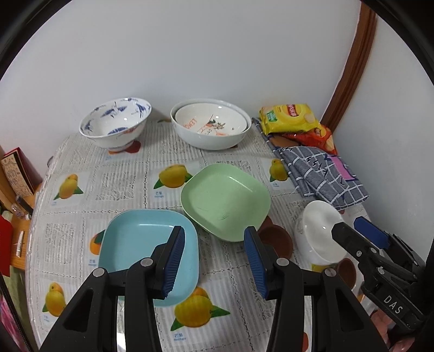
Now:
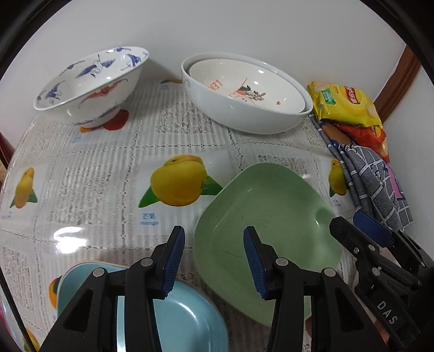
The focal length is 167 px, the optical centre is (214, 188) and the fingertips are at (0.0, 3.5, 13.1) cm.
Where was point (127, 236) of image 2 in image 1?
[147, 203]
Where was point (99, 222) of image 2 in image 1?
[131, 198]
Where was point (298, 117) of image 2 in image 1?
[242, 135]
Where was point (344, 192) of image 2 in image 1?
[285, 179]
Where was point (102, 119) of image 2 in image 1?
[125, 146]
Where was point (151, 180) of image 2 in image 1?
[159, 176]
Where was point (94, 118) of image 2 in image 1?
[122, 145]
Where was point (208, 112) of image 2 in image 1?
[187, 141]
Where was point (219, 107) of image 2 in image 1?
[192, 138]
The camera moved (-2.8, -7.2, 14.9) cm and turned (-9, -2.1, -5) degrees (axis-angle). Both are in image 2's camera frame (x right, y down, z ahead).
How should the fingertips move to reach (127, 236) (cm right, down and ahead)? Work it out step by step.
Match in image 1: (147, 203)
Lens distortion: too large to triangulate
Estimated depth ≈ 13.4 cm
Right of the camera ≈ -8.0 cm
Down from the camera ≈ 4.4 cm
Offset = (right, down, depth) − fingertips = (-8.0, 4.4, 13.4) − (0.0, 3.5, 13.1) = (-8.0, 0.9, 0.3) cm
Between the fingers? no
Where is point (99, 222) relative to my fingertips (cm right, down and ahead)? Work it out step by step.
Match in image 1: (131, 198)
Lens distortion: too large to triangulate
Estimated depth ≈ 13.2 cm
Right of the camera ≈ -11.1 cm
Down from the camera ≈ 3.3 cm
Offset = (right, down, depth) − fingertips = (-11.1, 3.3, 13.2) − (0.0, 3.5, 13.1) = (-11.1, -0.2, 0.1) cm
Between the fingers? no
